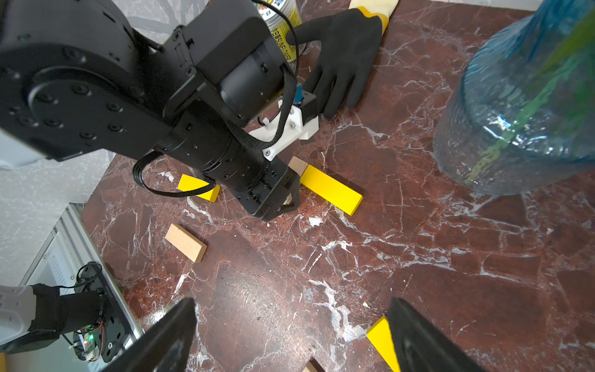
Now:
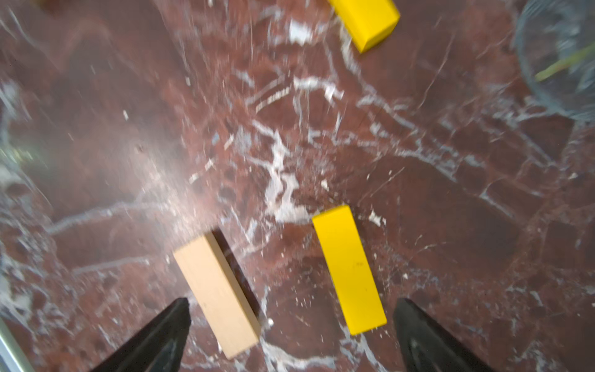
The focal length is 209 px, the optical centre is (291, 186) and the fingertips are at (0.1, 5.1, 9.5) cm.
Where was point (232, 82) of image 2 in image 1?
[291, 262]
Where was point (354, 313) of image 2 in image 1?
out of view
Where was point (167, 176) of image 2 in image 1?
[275, 331]
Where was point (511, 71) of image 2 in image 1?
[449, 183]
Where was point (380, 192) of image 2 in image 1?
[404, 297]
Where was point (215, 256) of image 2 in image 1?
out of view
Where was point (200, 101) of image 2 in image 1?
[279, 279]
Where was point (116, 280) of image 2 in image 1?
out of view
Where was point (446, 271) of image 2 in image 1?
[491, 345]
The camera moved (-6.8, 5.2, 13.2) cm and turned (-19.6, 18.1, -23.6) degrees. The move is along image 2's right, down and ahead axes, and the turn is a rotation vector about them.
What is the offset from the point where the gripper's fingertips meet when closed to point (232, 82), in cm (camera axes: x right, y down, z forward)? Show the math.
Match in image 1: (291, 262)
Lens distortion: small, but non-square pixels can throw off triangulation
Estimated depth: about 17.4 cm
Right of the camera: about -4.9 cm
Down from the camera: about -8.1 cm
From the fingertips = (right, down, depth) - fingertips = (-4.9, -8.1, 17.4) - (0.1, 5.1, 9.5) = (-5.0, -13.2, 7.9) cm
Between the fingers? no
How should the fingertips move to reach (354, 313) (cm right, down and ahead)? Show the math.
Match in image 1: out of view, so can't triangulate
Estimated depth: about 16.4 cm
Right of the camera: about 5.0 cm
Down from the camera: about 9.3 cm
From the fingertips = (right, down, depth) - fingertips = (5.0, 9.3, 16.4) - (0.1, 5.1, 9.5) = (4.9, 4.2, 6.9) cm
Between the fingers? no
